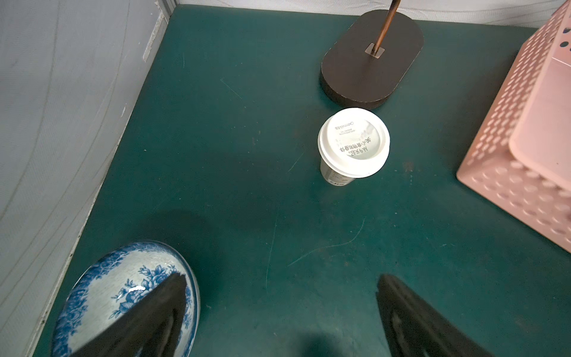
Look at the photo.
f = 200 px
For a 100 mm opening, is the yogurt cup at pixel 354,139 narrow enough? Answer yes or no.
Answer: yes
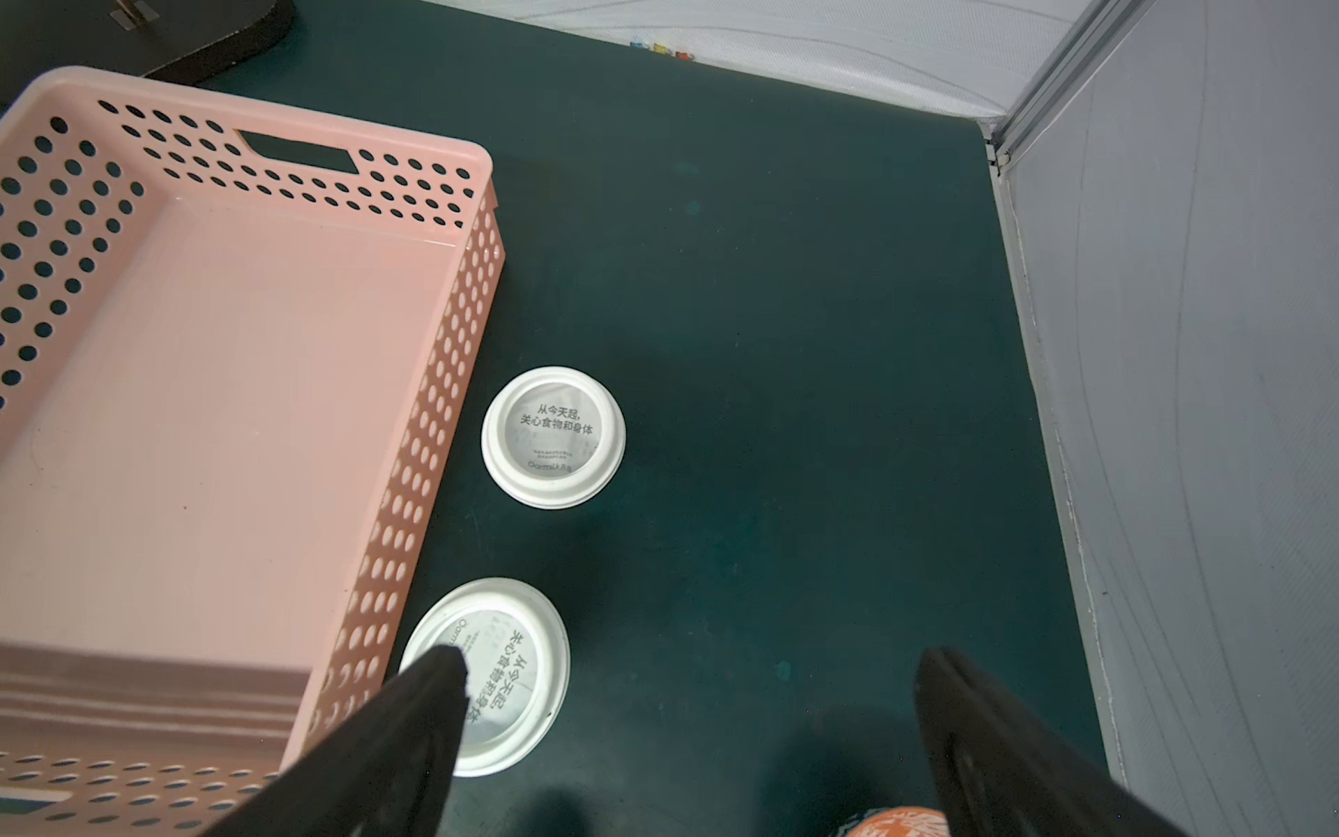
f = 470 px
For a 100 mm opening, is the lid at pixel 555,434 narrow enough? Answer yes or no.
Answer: yes
